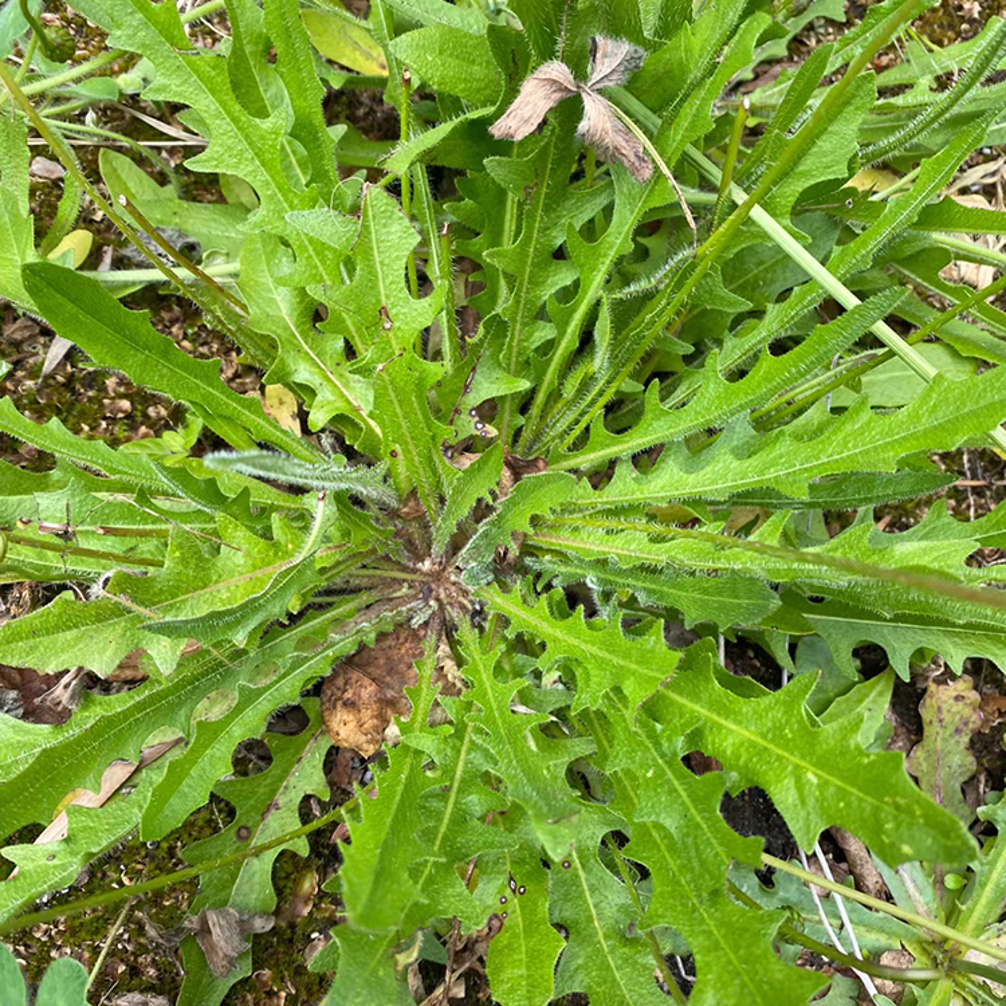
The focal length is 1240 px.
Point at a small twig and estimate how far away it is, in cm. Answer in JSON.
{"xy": [659, 165], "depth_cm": 28.6}
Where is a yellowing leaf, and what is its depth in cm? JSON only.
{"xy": [345, 42], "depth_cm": 33.9}
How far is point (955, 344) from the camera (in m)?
0.338
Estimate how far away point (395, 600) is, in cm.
32.0
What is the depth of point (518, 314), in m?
0.308
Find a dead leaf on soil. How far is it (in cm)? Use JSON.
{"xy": [103, 792], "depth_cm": 31.0}
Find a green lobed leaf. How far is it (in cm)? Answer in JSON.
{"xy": [724, 392], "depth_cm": 28.1}
